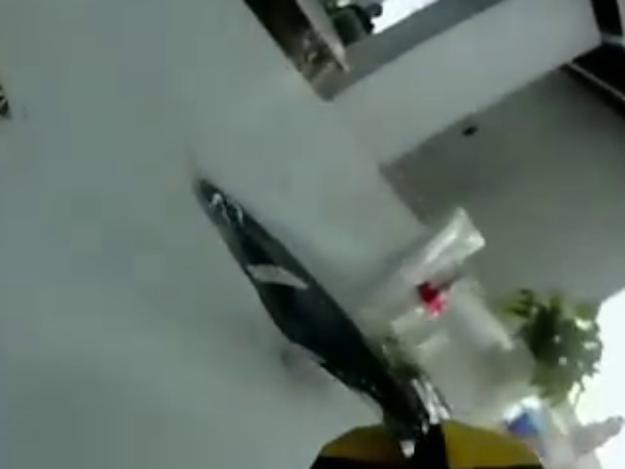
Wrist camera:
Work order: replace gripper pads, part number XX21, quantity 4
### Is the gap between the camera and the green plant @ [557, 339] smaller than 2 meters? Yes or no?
Yes

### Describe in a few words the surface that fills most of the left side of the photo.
A plain, pale grey surface

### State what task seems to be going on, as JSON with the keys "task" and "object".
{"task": "holding or moving an object with the gripper", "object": "long, dark, shiny item with a pointed end"}

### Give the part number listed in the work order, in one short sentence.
The part number is XX21.

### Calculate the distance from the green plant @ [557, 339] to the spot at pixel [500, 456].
Approximately 1.11 meters

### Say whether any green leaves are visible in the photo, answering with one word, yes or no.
Yes

